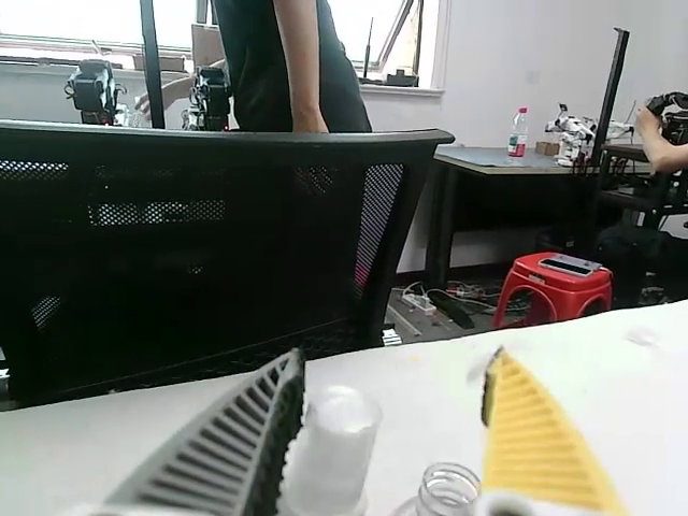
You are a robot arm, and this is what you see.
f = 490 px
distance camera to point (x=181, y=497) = 3 in
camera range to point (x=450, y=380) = 15 in
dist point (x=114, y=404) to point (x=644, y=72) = 100 in
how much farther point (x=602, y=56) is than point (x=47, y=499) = 71 in
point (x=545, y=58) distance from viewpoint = 78 in
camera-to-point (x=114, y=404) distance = 13 in
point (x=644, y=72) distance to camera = 85 in
